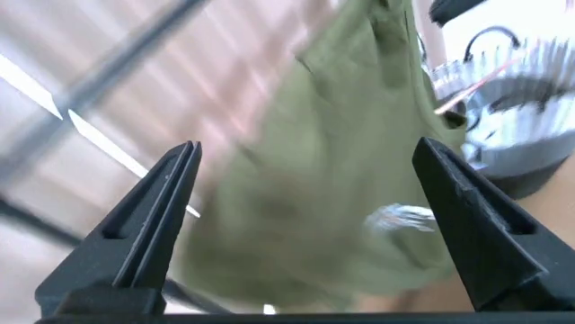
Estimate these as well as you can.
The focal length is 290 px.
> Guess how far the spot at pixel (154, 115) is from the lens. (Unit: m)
0.689
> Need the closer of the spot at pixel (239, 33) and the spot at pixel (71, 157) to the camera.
spot at pixel (71, 157)
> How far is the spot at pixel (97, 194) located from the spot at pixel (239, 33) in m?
0.517
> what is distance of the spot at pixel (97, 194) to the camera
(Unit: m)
0.665
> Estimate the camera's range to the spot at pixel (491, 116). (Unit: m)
0.746
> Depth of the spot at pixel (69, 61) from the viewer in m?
0.569
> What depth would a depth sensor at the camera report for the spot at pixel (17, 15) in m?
0.510
